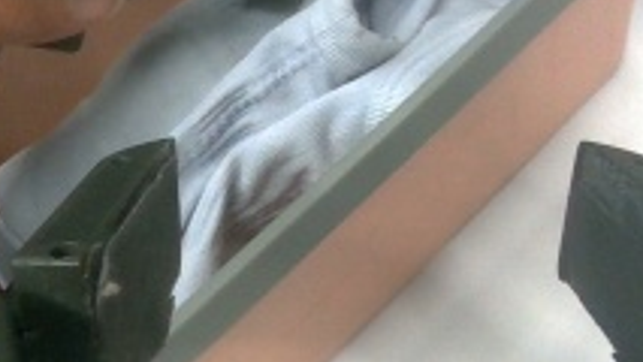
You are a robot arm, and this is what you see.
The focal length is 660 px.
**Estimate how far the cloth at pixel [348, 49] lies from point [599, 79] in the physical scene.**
9.8 cm

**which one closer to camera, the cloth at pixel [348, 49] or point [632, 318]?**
point [632, 318]

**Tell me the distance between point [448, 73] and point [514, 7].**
2.7 cm

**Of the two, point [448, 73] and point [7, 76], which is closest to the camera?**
point [448, 73]

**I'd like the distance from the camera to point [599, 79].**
24.4 cm

